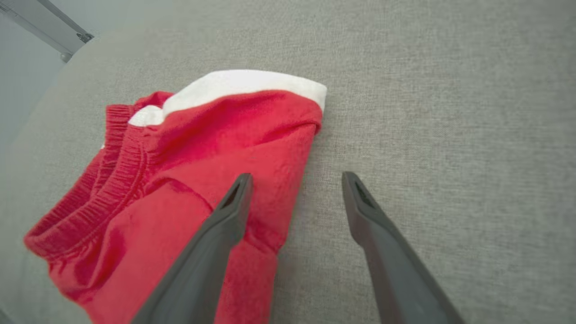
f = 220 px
How far is the point at (x=267, y=32) from me, looking through this camera (centimetres)? Round it. Leave out the unit.
22
Need depth of the red cloth seen at (x=189, y=158) from the camera. [centimetres] Round it. Leave out the unit.
14
Looking at this photo, what's the depth of the point at (x=283, y=109) (centimetres)? Round it. Leave out the unit.
13
How far is the point at (x=353, y=245) from me, looking through this camera (centimetres)? Round it. Leave out the unit.
12
What distance separates the point at (x=348, y=52) from the camera (centimetres)? Round it. Leave out the unit.
17
For this image, determine the depth of the point at (x=456, y=283). [centimetres] Round it. Leave out the unit.
10
At what distance from the camera does the point at (x=364, y=165) appear (centimetres)? Round it. Leave out the unit.
14
